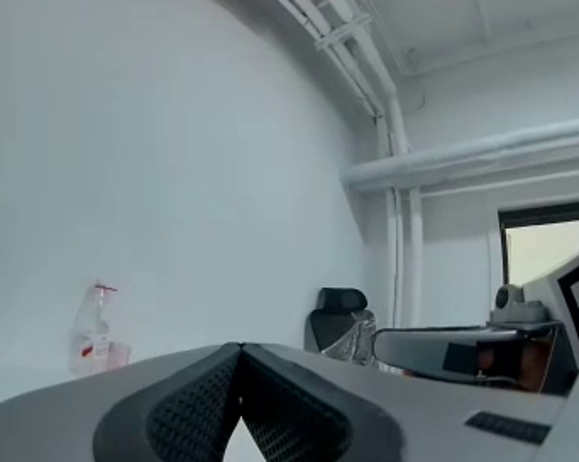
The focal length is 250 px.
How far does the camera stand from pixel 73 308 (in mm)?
585

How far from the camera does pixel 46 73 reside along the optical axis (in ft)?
1.65

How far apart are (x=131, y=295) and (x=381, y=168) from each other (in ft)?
6.15

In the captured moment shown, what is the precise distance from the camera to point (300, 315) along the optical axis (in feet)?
5.06

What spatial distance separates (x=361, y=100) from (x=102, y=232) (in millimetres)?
2221

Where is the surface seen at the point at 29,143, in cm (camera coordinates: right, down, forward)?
(-75.3, -25.9, 48.4)

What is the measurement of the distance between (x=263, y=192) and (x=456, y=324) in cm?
174.0

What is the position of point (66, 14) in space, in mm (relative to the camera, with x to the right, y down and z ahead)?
(-777, -810, 519)

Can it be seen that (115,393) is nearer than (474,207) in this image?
Yes

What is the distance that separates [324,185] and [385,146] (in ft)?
2.62

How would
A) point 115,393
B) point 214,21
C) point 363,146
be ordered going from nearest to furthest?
point 115,393 → point 214,21 → point 363,146

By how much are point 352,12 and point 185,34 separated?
1122mm

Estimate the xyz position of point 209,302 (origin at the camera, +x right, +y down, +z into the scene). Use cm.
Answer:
(-32.9, 30.4, 101.3)

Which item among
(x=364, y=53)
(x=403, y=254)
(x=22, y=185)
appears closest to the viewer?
(x=22, y=185)

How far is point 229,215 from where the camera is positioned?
44.60 inches

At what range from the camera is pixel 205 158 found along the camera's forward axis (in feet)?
3.42

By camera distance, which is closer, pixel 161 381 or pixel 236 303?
pixel 161 381

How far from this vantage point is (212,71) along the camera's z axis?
3.578 feet

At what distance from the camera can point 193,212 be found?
978 mm

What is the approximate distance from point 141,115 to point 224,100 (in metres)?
0.47

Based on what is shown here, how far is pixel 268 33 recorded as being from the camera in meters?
1.51

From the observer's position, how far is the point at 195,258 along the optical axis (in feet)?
3.19
